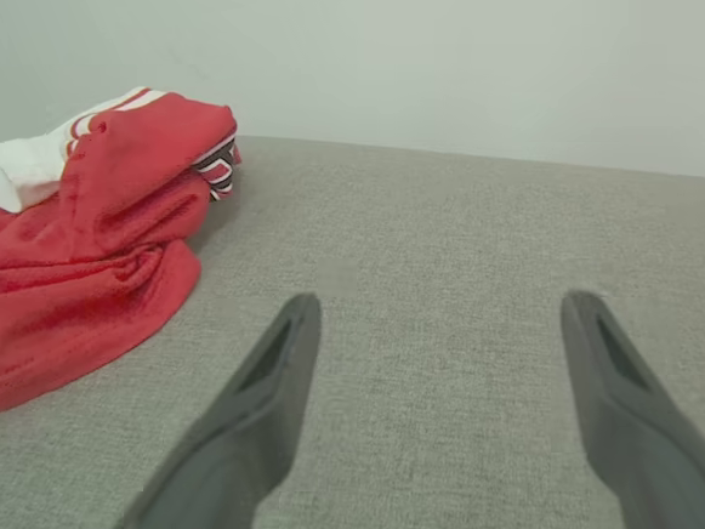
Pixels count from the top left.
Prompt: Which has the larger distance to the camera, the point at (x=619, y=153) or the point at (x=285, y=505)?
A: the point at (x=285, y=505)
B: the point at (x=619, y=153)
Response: B: the point at (x=619, y=153)

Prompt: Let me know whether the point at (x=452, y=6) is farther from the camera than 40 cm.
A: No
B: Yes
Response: B: Yes

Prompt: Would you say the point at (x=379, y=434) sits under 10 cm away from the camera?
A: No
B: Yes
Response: A: No

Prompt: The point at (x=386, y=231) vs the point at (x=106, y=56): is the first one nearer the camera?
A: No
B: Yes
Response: B: Yes

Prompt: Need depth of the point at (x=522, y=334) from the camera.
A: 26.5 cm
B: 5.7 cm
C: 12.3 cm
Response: A: 26.5 cm

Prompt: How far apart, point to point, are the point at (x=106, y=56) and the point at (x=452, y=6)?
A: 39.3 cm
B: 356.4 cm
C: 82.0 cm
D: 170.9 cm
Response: A: 39.3 cm

